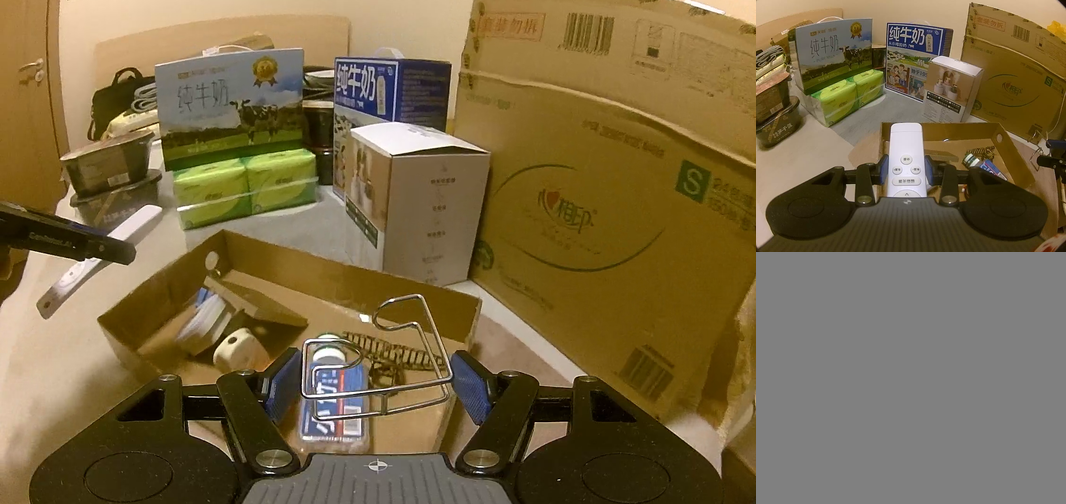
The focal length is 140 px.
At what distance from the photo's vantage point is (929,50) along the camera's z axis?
0.41 meters

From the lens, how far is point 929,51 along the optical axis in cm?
41.7

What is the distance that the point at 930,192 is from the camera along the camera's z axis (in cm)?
25.9

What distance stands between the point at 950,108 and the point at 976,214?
14.24 inches

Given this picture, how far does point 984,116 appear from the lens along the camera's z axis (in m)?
0.47

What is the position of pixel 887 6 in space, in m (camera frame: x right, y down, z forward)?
(-0.180, -1.034, 0.965)

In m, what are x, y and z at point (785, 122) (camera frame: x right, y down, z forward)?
(-0.355, 0.000, 0.307)

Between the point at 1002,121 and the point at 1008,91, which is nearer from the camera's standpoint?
the point at 1008,91

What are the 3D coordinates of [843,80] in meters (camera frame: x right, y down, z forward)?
(-0.207, -0.138, 0.424)

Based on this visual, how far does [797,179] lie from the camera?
240 millimetres

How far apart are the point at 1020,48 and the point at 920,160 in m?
0.44

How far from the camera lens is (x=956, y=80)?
337 mm

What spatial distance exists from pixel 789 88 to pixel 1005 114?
2.318 feet

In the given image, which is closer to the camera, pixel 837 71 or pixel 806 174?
pixel 806 174

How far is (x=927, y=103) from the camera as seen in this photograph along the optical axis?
0.43 metres

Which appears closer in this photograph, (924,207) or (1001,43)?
(924,207)

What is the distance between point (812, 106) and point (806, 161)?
18.1 cm

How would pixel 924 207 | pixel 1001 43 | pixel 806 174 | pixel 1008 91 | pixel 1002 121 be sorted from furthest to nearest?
pixel 1002 121 > pixel 1008 91 > pixel 1001 43 > pixel 806 174 > pixel 924 207

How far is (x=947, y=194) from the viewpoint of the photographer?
0.213 feet

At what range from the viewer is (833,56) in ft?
1.17

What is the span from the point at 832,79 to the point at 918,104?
307mm

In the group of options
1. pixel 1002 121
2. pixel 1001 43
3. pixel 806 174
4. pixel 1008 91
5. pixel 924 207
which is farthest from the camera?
pixel 1002 121

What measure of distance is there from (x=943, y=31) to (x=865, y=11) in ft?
4.08
